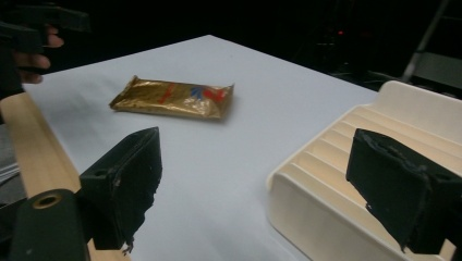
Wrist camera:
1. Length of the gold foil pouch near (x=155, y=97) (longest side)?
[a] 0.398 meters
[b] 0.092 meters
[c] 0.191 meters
c
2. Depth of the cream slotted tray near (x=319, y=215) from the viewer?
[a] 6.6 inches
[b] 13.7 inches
a
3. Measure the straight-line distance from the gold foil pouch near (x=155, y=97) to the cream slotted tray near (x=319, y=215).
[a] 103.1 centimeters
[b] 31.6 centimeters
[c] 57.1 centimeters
b
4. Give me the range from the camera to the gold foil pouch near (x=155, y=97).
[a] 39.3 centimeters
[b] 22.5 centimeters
a
